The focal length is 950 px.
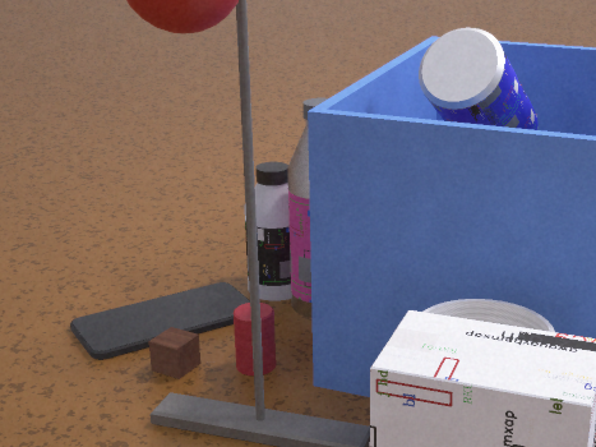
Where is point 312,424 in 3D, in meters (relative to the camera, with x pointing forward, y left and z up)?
(0.670, -0.010, -0.142)

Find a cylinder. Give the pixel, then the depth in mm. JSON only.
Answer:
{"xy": [246, 342], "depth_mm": 746}

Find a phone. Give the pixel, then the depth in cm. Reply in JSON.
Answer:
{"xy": [155, 318], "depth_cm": 83.9}

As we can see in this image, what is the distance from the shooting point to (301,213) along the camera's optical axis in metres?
0.817

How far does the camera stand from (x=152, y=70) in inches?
71.08

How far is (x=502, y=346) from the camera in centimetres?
46.1

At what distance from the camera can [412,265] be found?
0.668 metres

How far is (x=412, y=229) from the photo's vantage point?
2.160 feet

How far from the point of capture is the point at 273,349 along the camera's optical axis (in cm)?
75.8

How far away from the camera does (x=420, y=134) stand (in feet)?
2.073

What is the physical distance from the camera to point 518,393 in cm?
42.2
